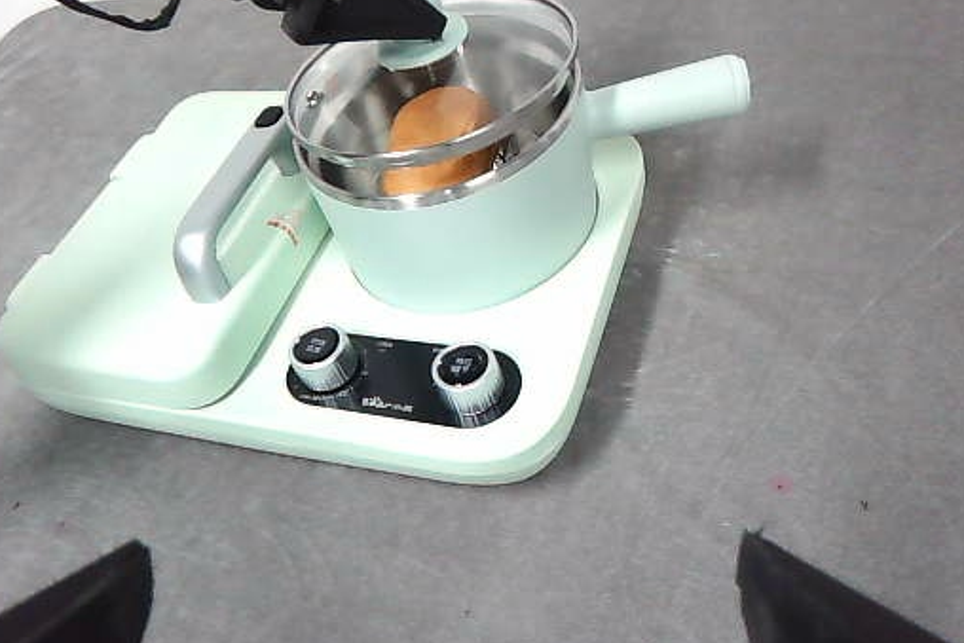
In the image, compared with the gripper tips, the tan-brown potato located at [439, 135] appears higher.
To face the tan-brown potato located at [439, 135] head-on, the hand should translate 0.3 centimeters left and 2.2 centimeters up.
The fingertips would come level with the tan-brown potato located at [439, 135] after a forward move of 33.9 centimeters.
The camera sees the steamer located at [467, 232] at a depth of 42.7 centimeters.
